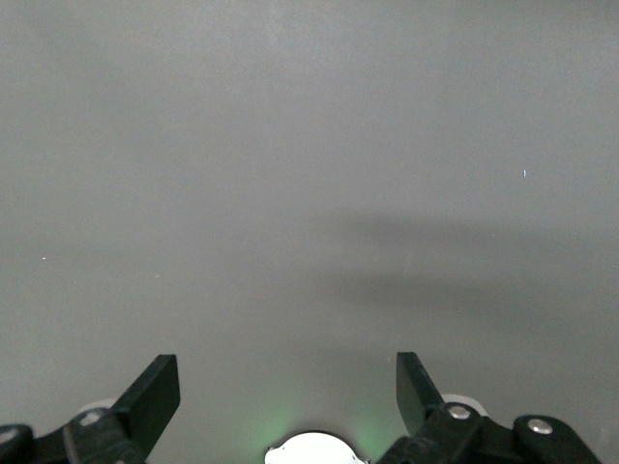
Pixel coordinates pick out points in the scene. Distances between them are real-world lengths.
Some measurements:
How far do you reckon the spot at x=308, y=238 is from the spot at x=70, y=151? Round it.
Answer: ~36 centimetres
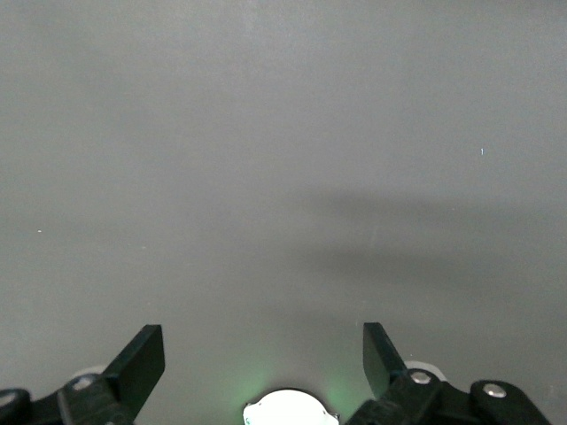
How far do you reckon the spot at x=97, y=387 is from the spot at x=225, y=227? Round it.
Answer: ~45 centimetres
